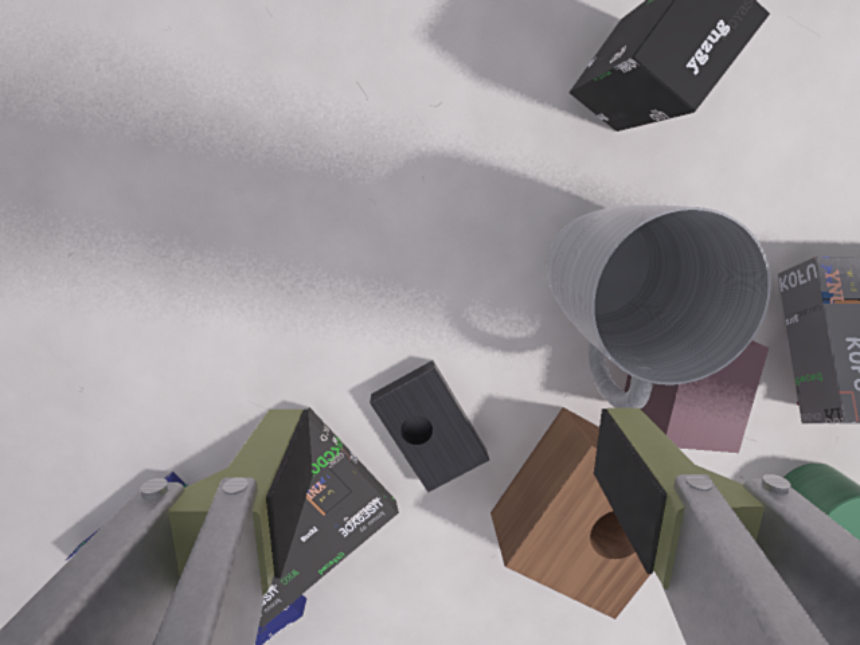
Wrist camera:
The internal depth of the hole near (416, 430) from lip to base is 0.5 inches.
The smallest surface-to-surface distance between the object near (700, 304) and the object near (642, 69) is 1.5 inches.
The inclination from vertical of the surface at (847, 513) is 90 degrees.
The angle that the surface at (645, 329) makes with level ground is 85 degrees.
